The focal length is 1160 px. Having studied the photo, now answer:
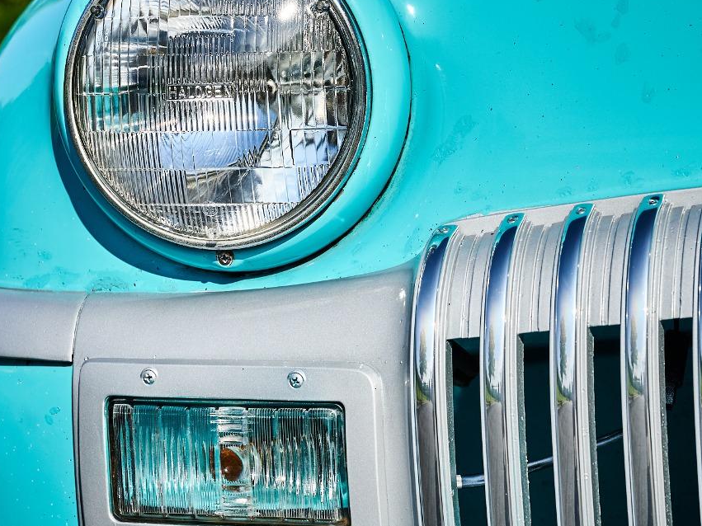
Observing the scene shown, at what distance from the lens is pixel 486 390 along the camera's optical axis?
115cm

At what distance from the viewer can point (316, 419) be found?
3.95 feet

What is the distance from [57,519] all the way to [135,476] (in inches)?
4.7

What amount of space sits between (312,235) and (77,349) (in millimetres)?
286

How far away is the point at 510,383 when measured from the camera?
1143 mm

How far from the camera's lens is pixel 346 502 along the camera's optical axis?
1200 mm

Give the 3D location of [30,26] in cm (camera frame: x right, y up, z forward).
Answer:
(-39, 29, 142)

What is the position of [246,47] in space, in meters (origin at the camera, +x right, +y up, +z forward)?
(-0.11, 0.23, 1.24)

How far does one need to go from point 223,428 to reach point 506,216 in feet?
1.25

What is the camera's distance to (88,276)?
1344 mm

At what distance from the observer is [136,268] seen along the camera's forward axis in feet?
4.38

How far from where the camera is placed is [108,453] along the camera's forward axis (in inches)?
49.3

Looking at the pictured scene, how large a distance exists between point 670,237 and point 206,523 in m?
0.57

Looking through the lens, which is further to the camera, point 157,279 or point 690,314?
point 157,279

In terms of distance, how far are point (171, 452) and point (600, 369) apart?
47 cm

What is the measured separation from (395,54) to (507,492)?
47 cm

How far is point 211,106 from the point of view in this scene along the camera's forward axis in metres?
1.26

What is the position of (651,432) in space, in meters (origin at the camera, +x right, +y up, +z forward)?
(0.28, -0.16, 1.11)

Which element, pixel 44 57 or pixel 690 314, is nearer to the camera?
pixel 690 314

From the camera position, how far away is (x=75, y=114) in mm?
1275
